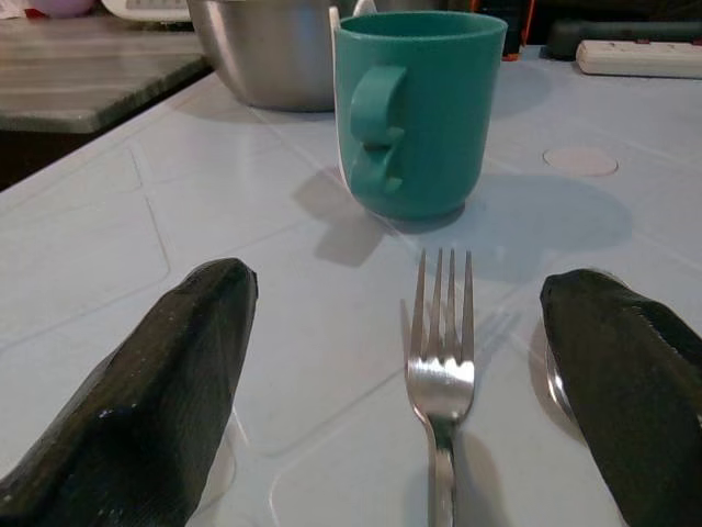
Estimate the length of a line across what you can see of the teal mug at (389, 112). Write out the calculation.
True size ≈ 7.3 cm
Endpoints: (335, 106), (488, 125)
Apparent size = √((488 − 335)² + (125 − 106)²) = 154 px
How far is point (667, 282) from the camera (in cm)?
19.9
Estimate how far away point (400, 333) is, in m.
0.176
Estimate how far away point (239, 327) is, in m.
0.090
